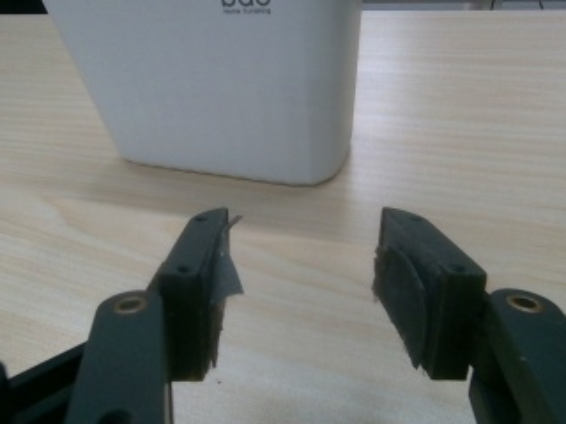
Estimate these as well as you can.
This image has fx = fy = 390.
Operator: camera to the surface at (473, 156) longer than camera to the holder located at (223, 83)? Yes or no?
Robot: Yes
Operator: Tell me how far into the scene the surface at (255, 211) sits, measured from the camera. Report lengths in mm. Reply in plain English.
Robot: The z-distance from the camera to the surface at (255, 211) is 198 mm.
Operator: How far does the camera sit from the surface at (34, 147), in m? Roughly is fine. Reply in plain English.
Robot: From the lens, the surface at (34, 147) is about 0.26 m away.
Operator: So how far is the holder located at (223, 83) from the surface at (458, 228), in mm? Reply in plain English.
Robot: The 3D distance between the holder located at (223, 83) and the surface at (458, 228) comes to 126 mm.
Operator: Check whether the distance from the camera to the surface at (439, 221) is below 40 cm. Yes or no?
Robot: Yes
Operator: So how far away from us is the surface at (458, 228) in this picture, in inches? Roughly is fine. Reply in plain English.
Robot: In this image, the depth of the surface at (458, 228) is roughly 7 in.
